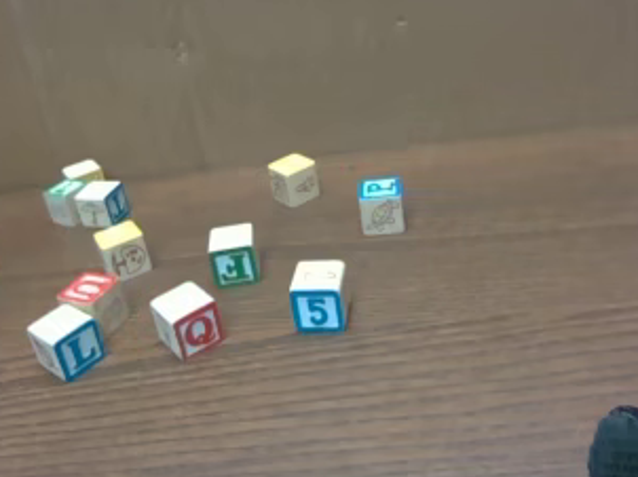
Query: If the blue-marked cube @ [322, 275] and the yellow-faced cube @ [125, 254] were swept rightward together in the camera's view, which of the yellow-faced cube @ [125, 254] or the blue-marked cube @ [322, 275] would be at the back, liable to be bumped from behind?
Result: the yellow-faced cube
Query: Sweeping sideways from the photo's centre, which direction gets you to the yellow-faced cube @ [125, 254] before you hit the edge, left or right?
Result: left
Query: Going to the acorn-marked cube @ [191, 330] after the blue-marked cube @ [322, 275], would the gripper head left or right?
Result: left
